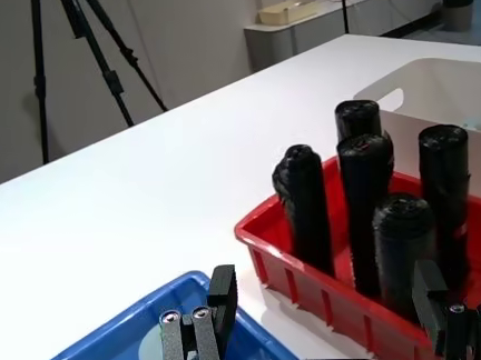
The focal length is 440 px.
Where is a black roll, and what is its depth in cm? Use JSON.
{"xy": [404, 223], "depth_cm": 29.1}
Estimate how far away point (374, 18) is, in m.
3.30
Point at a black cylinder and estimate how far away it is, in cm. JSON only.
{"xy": [298, 180], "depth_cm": 37.4}
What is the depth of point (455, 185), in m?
0.36
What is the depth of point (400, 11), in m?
3.45
